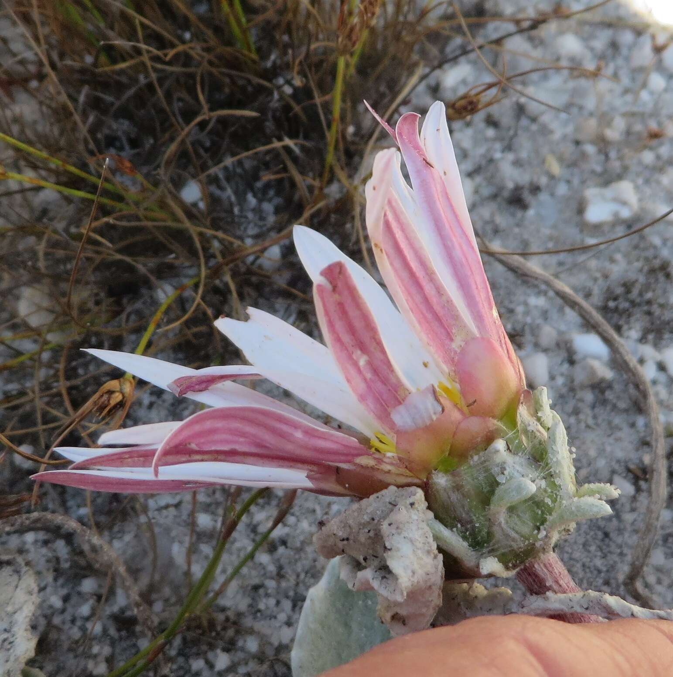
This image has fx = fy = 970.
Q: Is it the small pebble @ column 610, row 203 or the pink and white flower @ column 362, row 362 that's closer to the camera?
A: The pink and white flower
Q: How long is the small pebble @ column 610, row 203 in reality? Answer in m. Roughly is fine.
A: 0.01 m
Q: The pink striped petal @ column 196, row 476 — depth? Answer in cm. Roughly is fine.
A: 11 cm
